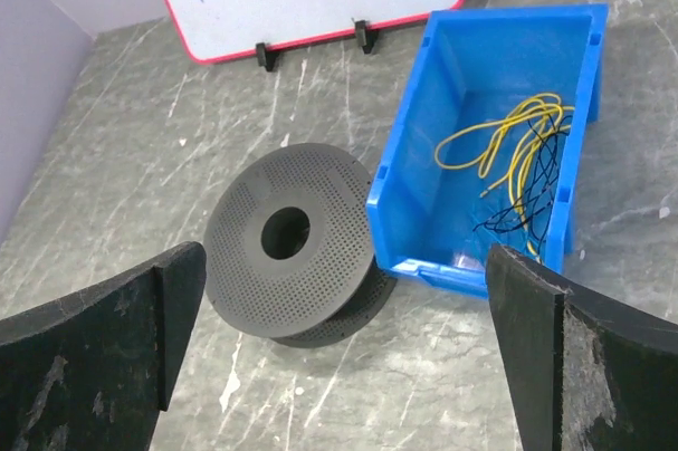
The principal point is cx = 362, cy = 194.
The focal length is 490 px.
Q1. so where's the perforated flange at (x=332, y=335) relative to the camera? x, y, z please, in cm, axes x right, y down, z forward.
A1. -3.0, 13.9, 47.6

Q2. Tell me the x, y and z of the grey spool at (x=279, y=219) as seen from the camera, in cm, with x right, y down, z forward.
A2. -8.4, 2.5, 49.4

